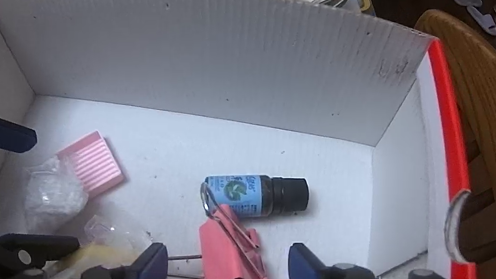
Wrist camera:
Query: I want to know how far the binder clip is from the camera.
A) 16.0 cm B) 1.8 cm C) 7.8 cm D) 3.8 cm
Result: A
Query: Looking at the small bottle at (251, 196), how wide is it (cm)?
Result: 2.4 cm.
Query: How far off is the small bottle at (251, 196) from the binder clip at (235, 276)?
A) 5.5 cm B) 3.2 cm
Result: A
